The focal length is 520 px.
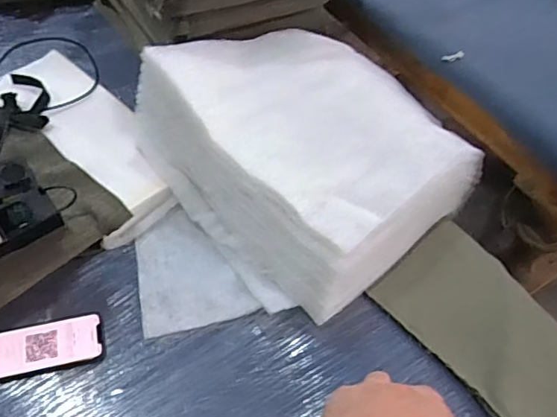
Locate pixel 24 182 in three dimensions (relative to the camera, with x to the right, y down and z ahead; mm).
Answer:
(-409, -42, 843)

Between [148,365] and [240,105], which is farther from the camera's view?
[240,105]

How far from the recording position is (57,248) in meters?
0.847

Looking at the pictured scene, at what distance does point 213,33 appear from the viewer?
111.6cm

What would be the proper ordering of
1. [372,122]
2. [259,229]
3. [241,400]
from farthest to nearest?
[372,122]
[259,229]
[241,400]

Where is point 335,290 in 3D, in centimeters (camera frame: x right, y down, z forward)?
(8.8, 12.7, 81.3)

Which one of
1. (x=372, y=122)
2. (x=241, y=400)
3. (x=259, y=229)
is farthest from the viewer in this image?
(x=372, y=122)

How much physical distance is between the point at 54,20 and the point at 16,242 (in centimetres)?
73.7

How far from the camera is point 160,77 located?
881 mm

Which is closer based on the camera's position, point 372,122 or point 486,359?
point 486,359

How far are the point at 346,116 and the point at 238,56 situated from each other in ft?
0.772

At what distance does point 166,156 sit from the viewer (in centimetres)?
93.0

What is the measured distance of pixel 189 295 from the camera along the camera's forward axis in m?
0.850

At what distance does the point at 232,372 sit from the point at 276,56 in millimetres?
612

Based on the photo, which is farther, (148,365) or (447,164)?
(447,164)

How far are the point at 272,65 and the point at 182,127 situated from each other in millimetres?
247

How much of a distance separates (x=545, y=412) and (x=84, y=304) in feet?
2.401

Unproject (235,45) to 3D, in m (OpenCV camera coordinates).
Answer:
(-0.083, -0.317, 1.019)

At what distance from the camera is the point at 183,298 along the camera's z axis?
846 mm

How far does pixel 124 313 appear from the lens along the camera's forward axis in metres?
0.832

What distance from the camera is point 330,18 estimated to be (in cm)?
128.9

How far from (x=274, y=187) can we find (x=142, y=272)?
10.51 inches

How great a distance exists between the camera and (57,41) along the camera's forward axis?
1.185m
